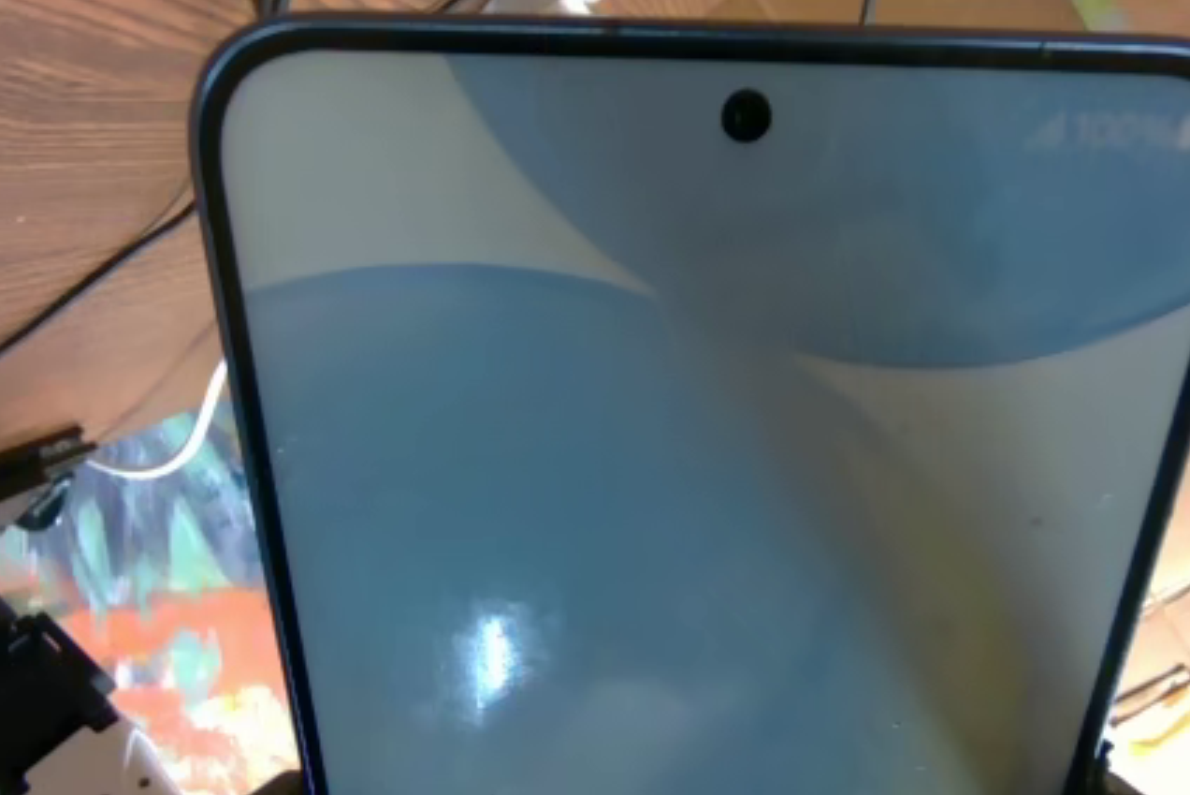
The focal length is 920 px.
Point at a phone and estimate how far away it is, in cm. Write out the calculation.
Position in the image: (714, 526)
Edges: (256, 508), (1171, 508)
Apparent size = 1171 - 256 = 915 px
Actual size ≈ 7.7 cm
Distance from the camera = focal length × actual size / apparent size = 920 × 7.7 / 915 = 7.7 cm
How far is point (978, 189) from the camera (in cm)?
6.6
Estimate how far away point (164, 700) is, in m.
1.210
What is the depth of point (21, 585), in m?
1.176
